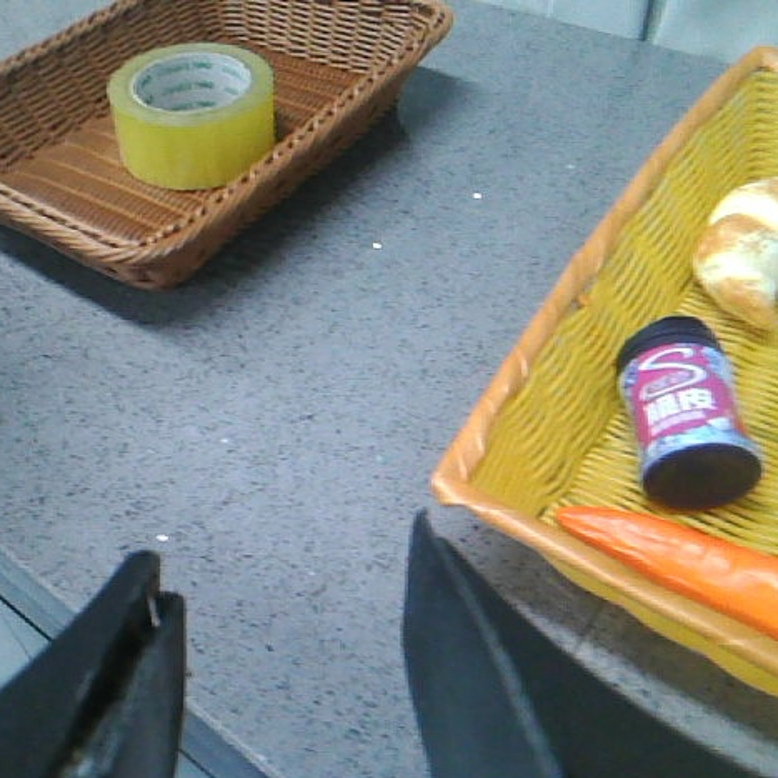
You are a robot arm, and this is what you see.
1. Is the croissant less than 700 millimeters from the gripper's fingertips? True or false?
True
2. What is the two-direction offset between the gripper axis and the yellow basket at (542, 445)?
115 millimeters to the right, then 85 millimeters down
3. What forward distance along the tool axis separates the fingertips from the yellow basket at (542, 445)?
Approx. 237 millimeters
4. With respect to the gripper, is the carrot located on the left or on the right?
Right
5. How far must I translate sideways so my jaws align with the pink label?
172 millimeters to the right
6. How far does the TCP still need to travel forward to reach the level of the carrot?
Approx. 169 millimeters
